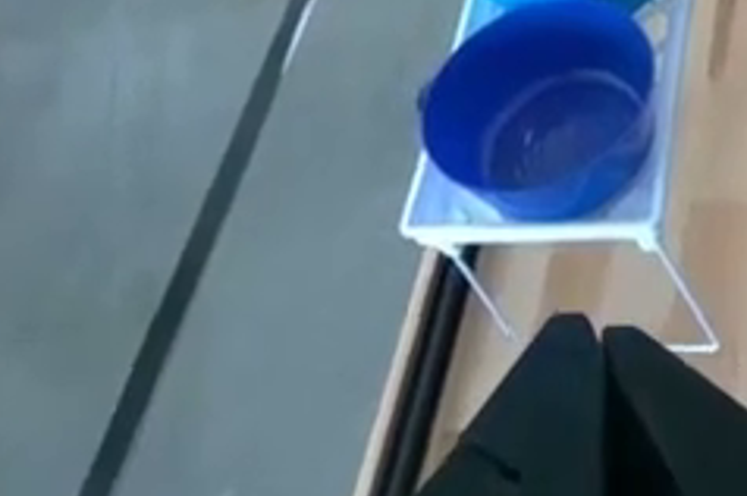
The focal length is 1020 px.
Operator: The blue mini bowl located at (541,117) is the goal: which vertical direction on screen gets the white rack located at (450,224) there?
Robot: Up.
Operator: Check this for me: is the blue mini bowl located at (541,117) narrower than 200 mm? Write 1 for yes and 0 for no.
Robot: 1
